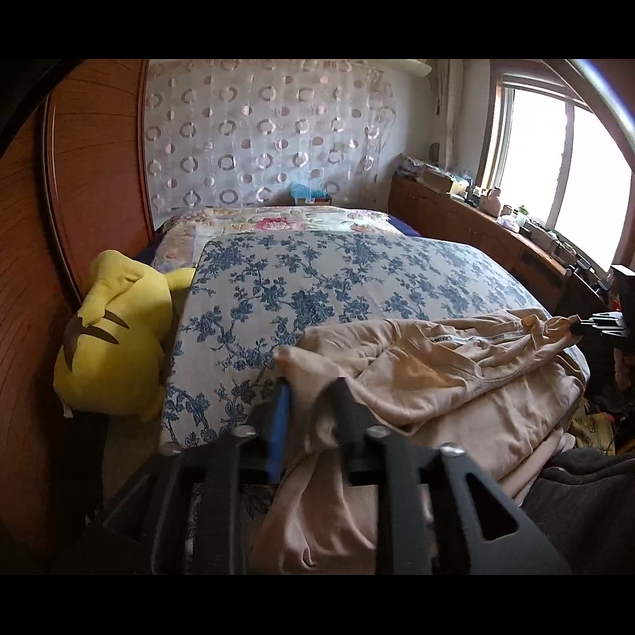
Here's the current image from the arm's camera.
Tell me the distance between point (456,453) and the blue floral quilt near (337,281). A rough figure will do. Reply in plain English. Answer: Best guess: 0.3 m.
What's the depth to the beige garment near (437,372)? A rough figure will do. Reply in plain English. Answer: It's 0.2 m away.
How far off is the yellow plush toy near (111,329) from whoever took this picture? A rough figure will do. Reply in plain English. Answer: Its depth is about 0.3 m.
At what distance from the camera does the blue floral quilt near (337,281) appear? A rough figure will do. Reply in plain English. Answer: Roughly 0.3 m.
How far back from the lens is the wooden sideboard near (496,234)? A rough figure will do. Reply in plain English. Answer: I'd say 1.2 m.
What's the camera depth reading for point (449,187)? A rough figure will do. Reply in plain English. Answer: It's about 1.5 m away.
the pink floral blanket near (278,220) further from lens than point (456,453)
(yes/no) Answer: Yes
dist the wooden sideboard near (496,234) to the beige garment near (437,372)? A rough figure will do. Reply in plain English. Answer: roughly 1.6 m
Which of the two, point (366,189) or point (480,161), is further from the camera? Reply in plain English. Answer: My answer is point (366,189).
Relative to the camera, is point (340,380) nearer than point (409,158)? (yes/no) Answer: Yes
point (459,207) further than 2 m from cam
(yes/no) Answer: No
